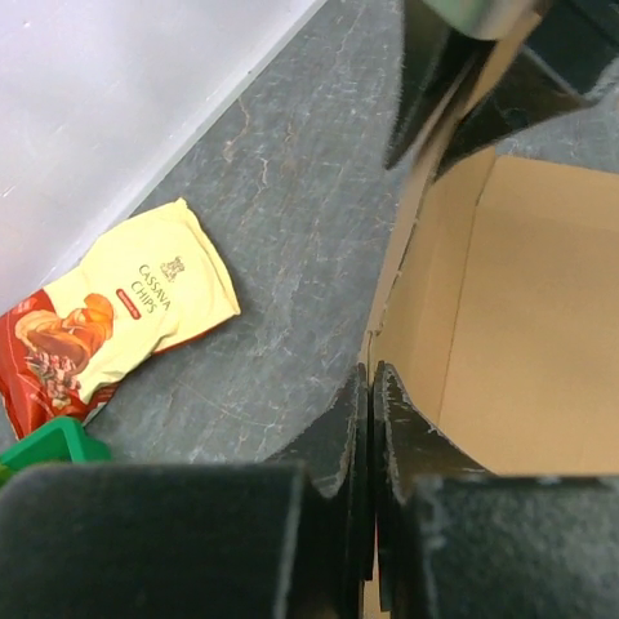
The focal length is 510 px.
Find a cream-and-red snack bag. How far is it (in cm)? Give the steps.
Location: (152, 286)
Edges: (1, 393), (212, 245)
Apparent span = sqrt((212 - 1)**2 + (393 - 245)**2) = 258 px
Actual span ~ 25.9 cm
Distance from the camera = focal length * actual span / apparent span = 510 * 25.9 / 258 = 51.2 cm
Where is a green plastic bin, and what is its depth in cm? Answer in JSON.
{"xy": [59, 441], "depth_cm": 46.2}
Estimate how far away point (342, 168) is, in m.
0.580
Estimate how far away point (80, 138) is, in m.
0.561
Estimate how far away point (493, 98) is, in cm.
15.3
